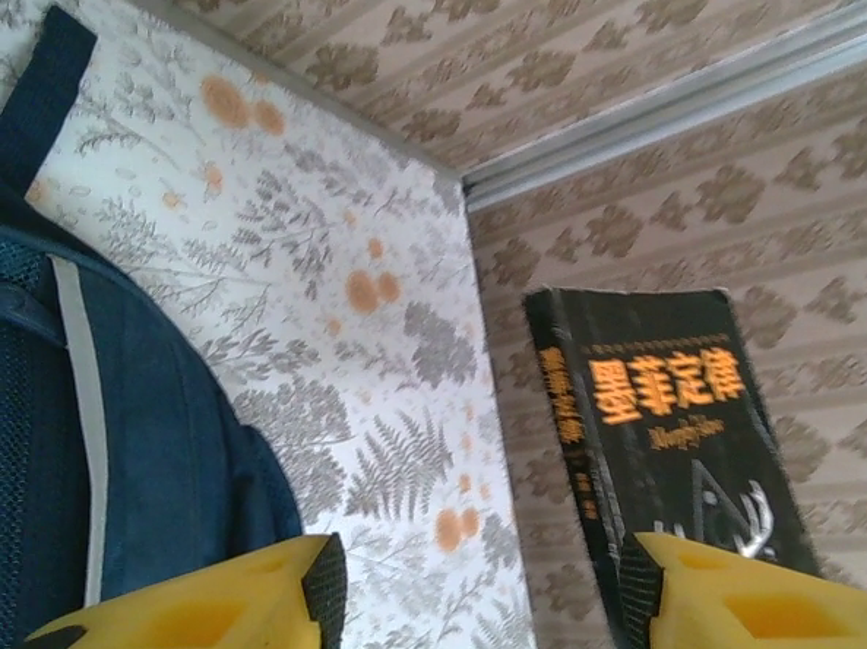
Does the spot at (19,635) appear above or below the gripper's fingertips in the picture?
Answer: The spot at (19,635) appears below the gripper's fingertips in the picture.
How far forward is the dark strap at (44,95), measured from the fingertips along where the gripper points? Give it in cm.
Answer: 26.5 centimeters or so.
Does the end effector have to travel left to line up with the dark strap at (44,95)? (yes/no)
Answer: Yes
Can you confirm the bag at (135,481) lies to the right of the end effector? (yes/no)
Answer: No
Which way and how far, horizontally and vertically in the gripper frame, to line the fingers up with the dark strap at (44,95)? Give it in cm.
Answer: You'd move 23.5 centimeters to the left and 6.3 centimeters up.
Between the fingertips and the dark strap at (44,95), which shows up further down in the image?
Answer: The fingertips are further down in the image.
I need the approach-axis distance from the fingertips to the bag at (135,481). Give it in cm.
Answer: It's 10.4 centimeters.
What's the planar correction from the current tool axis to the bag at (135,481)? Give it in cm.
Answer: To line the gripper up with the bag at (135,481) in its own frame, it should move 13.2 centimeters to the left and 6.8 centimeters down.
